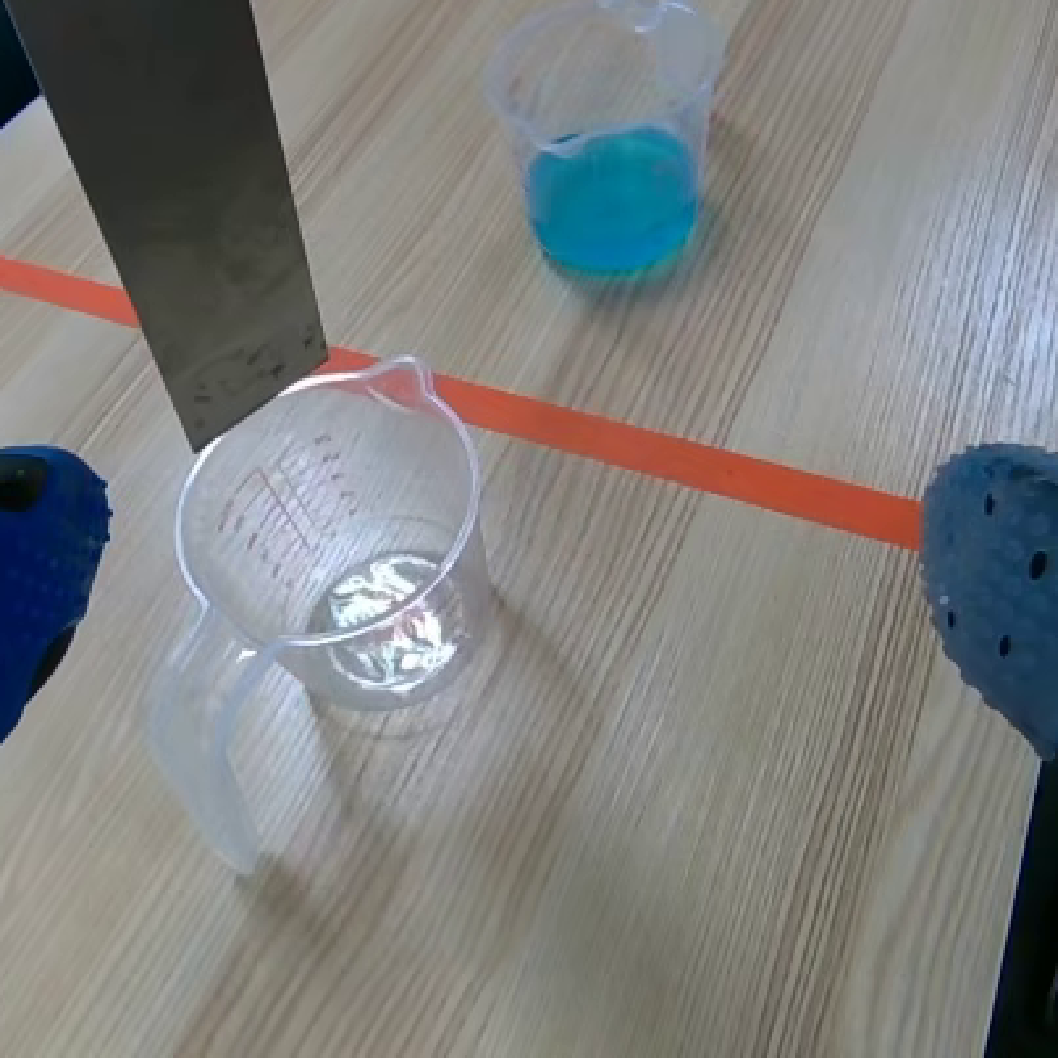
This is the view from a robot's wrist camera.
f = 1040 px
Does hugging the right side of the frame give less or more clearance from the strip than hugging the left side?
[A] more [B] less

B

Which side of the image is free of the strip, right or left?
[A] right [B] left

B

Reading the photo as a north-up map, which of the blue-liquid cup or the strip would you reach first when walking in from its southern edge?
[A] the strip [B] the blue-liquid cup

A

